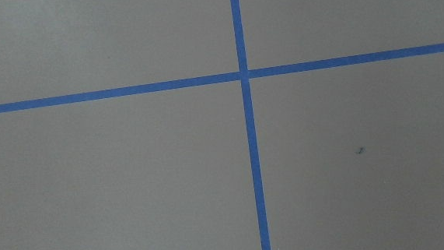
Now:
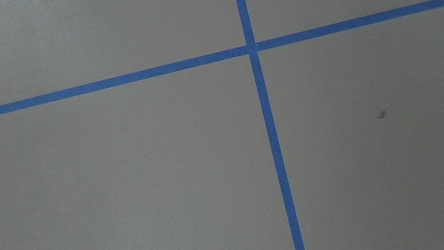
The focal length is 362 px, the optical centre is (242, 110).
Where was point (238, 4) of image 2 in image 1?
[235, 32]
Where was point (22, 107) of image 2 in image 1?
[24, 108]
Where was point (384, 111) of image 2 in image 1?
[363, 148]
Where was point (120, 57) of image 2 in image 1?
[121, 70]
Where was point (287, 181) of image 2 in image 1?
[264, 205]
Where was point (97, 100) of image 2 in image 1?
[94, 108]
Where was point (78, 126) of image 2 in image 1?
[74, 131]
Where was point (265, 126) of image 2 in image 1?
[249, 150]
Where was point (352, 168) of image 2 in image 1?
[328, 199]
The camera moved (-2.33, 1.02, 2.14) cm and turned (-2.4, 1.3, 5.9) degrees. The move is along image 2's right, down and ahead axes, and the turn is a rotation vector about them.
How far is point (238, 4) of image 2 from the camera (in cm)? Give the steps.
In image 1: (235, 32)
Lens distortion: small
Without the rotation = (235, 32) rotated by (2.4, -1.3, -5.9) degrees = (218, 17)
Shift in x = 218 - 238 = -20 px
Pixels from centre = 218 - 242 = -24 px
Depth = (focal length * move right - pixels from centre * move ahead) / shift = (362 * (-2.33) - (-24) * 2.14) / (-20) = (-843.46 - (-51.36)) / (-20) = -792.1 / (-20) = 39.6 cm
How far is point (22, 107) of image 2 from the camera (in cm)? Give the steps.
In image 1: (24, 108)
Lens distortion: small
Without the rotation = (24, 108) rotated by (2.4, -1.3, -5.9) degrees = (13, 116)
Shift in x = 13 - 22 = -9 px, too small to triangulate
Estimated depth: about 40.9 cm
